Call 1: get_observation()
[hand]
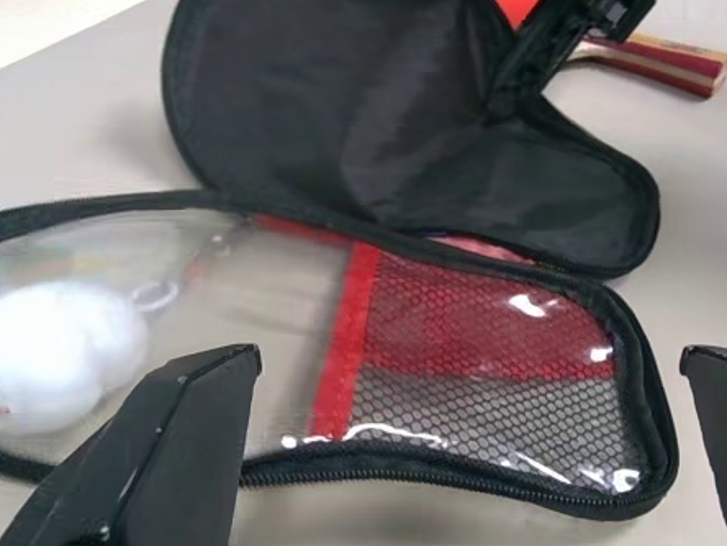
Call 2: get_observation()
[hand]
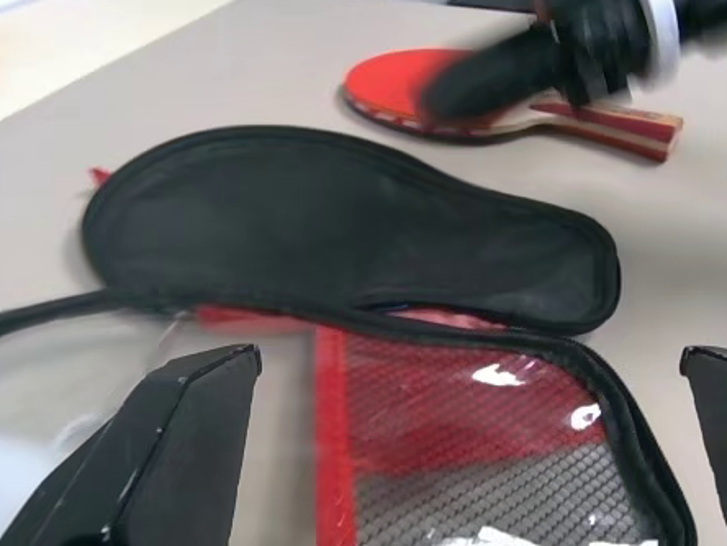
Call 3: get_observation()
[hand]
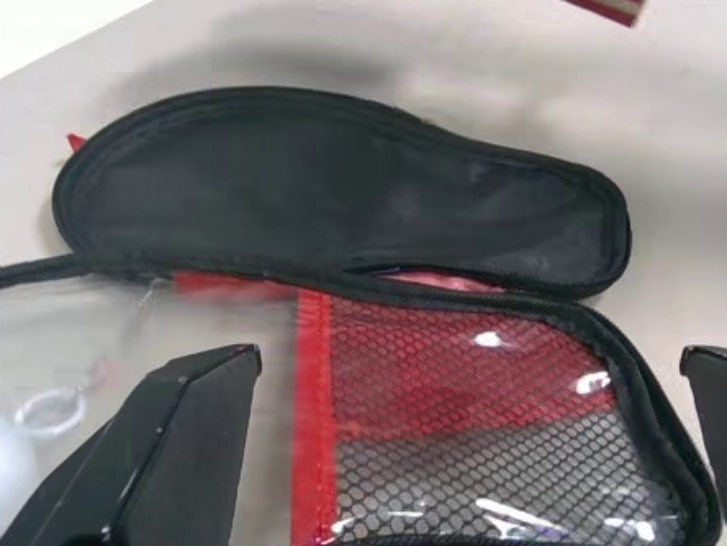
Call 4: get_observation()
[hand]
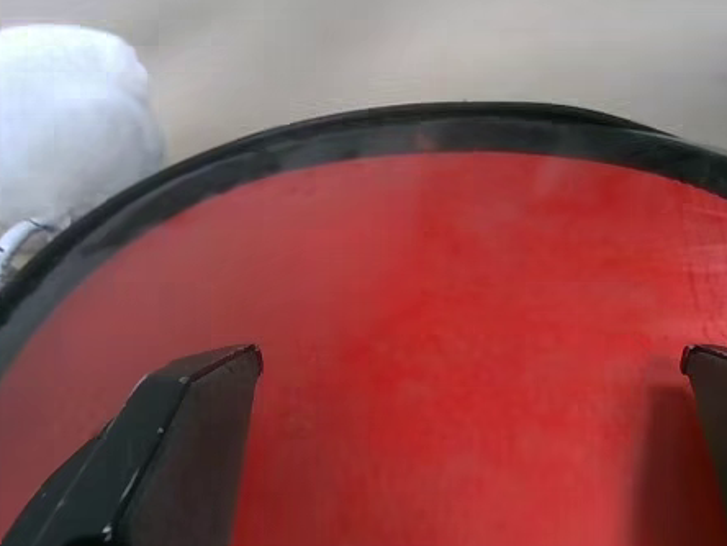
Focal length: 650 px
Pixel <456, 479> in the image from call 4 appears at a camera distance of 3.9 inches.
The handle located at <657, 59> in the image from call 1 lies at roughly 17.7 inches from the camera.
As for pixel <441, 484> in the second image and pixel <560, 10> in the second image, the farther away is pixel <560, 10> in the second image.
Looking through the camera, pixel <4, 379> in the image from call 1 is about 7.4 inches away.
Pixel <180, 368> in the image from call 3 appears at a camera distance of 3.4 inches.
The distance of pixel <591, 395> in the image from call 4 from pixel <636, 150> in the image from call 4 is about 2.4 inches.
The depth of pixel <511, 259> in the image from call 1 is 11.2 inches.
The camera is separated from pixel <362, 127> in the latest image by 6.3 inches.
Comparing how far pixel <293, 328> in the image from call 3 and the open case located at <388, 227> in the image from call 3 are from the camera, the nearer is pixel <293, 328> in the image from call 3.
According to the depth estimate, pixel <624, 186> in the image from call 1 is 13.2 inches from the camera.
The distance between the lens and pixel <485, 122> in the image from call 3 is 15.0 inches.
